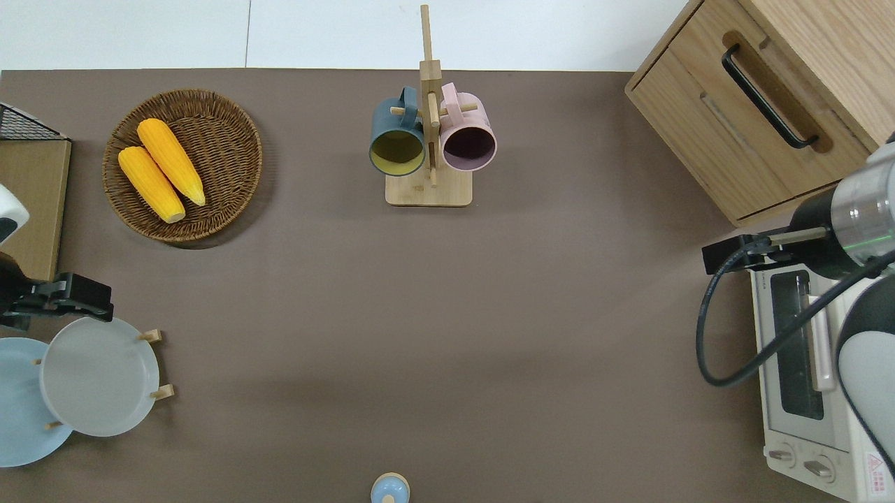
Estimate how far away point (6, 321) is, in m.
0.516
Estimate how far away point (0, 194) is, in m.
0.391
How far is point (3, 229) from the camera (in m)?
0.390
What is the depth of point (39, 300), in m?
0.457
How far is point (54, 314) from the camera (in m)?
0.480
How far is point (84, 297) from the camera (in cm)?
47.5
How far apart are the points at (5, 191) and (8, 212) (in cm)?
2.5
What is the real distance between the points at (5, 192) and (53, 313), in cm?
14.1
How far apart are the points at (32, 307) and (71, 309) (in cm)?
3.2
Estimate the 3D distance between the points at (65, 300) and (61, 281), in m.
0.019
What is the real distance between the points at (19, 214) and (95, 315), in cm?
16.4
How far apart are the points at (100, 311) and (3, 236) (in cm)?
13.1
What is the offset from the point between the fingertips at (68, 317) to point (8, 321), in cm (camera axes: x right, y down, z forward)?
-4.0, 0.0, -3.0
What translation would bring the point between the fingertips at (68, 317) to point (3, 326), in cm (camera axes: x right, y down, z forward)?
-4.0, 0.5, -3.6
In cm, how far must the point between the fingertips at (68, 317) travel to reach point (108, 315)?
5.5
